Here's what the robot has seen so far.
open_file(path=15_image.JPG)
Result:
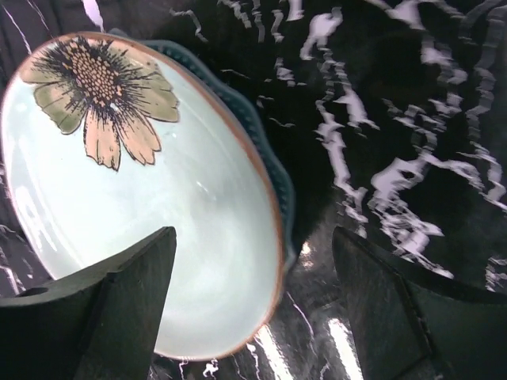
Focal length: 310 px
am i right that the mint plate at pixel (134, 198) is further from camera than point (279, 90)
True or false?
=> true
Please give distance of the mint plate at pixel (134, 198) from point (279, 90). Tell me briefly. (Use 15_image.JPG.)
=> Approximately 0.107 m.
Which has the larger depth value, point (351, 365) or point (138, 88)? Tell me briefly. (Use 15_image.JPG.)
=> Point (351, 365), I'd say.
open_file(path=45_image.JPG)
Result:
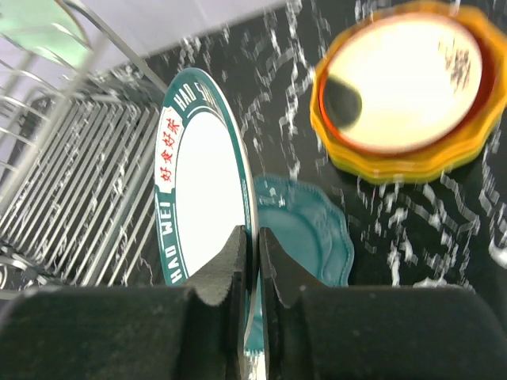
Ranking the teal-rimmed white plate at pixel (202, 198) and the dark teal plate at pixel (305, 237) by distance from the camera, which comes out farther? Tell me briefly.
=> The farther one is the dark teal plate.
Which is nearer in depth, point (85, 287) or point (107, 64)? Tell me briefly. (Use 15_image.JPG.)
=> Point (85, 287) sits closer.
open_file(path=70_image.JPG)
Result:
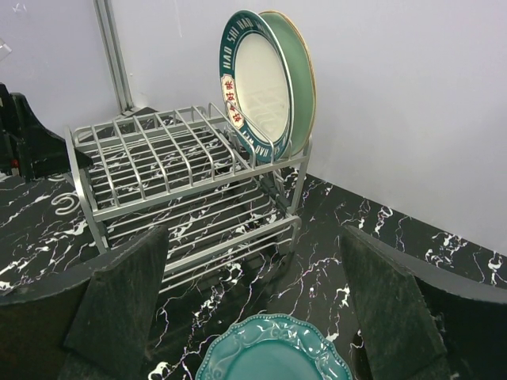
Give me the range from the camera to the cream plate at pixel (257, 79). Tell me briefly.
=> Estimated at 0.425 m.
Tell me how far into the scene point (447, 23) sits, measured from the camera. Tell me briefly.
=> Point (447, 23) sits about 0.451 m away.
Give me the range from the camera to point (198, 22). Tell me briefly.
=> Looks like 0.663 m.
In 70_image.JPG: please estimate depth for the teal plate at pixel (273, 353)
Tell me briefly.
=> Close to 0.435 m.
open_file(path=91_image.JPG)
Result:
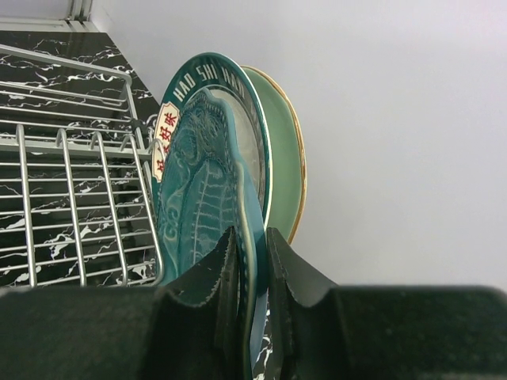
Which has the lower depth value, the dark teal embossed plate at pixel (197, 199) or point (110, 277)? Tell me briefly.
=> It's the dark teal embossed plate at pixel (197, 199).
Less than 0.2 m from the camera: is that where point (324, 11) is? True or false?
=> false
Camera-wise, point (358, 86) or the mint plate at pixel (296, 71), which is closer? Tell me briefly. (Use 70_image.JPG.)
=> The mint plate at pixel (296, 71) is the nearer one.
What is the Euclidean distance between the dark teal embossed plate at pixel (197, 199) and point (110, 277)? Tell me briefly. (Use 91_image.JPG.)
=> They're about 0.316 m apart.
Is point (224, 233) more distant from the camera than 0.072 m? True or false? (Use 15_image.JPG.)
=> true
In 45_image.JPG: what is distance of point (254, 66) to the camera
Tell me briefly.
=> I'd estimate 0.516 m.
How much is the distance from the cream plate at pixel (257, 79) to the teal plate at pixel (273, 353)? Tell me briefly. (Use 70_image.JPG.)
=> Close to 0.383 m.
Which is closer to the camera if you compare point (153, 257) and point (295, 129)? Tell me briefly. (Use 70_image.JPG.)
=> Point (153, 257) is nearer.
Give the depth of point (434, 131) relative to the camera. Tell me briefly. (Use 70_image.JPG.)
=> I'd estimate 0.546 m.
